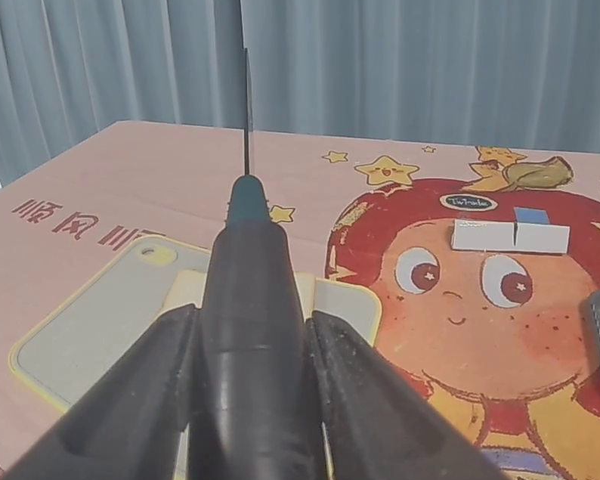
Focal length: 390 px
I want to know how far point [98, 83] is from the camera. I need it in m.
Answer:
1.278 m
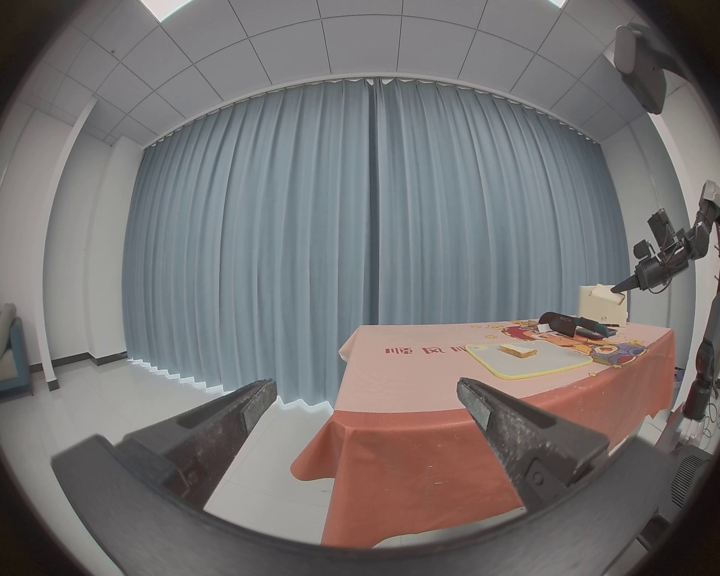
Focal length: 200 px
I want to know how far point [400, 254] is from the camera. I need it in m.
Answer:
1.253 m
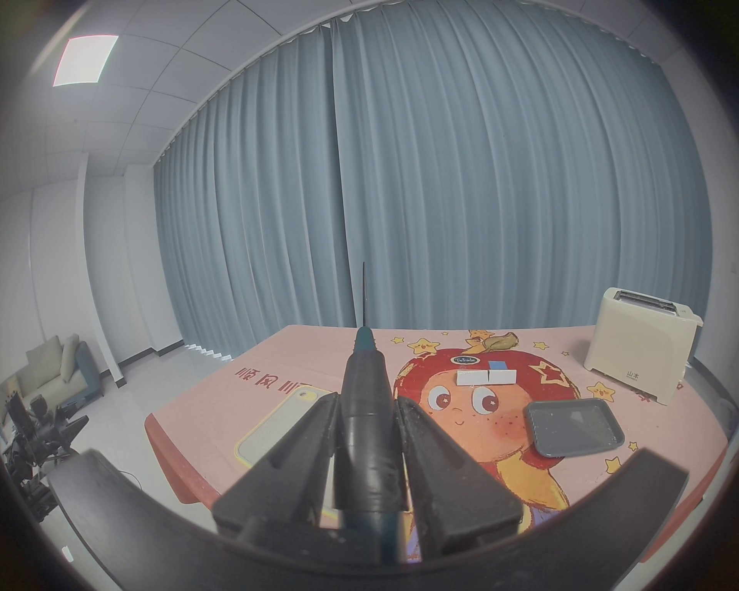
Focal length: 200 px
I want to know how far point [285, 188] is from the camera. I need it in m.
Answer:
1.154 m
